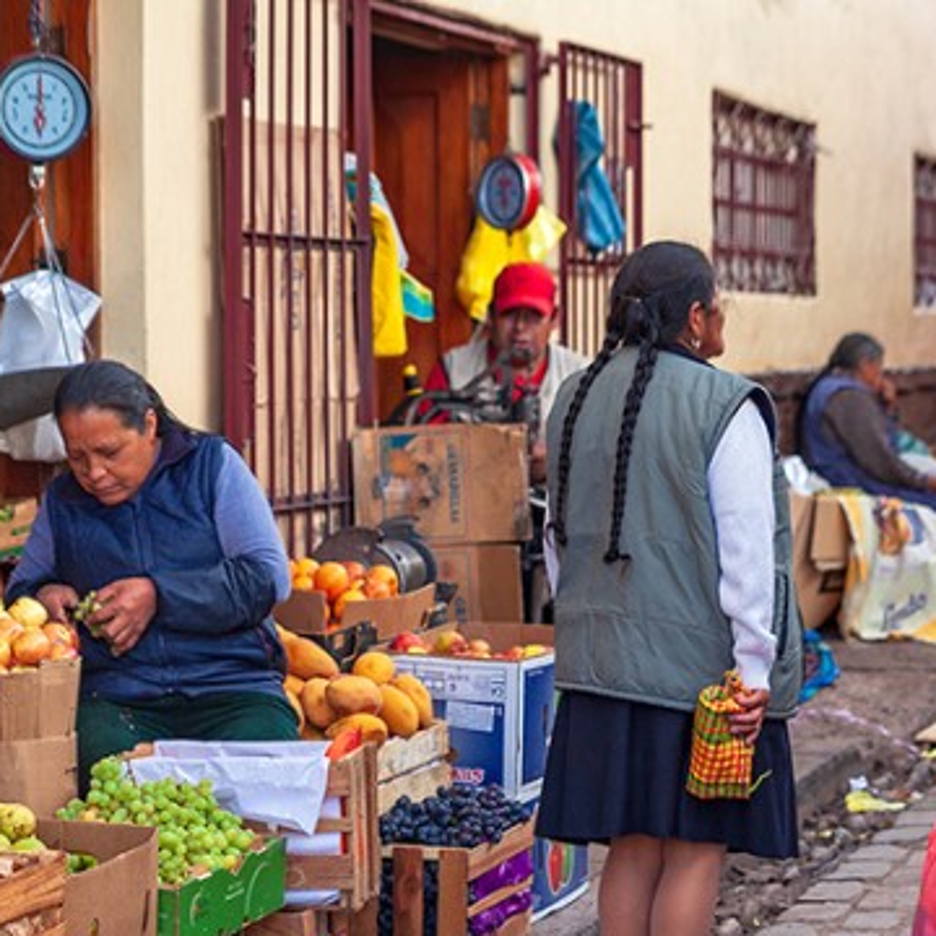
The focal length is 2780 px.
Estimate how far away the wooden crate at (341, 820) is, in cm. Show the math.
Endpoints: (360, 746), (349, 910)
True size ≈ 38.8 cm
Size in the image = √((360 − 349)² + (910 − 746)²) = 164 px
Distance from the camera = focal length × true size / size in the image = 2780 × 38.8 / 164 = 657.7 cm
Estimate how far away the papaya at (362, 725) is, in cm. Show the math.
Endpoints: (325, 730), (388, 733)
True size ≈ 16.7 cm
Size in the image = √((388 − 325)² + (733 − 730)²) = 63 px
Distance from the camera = focal length × true size / size in the image = 2780 × 16.7 / 63 = 736.9 cm
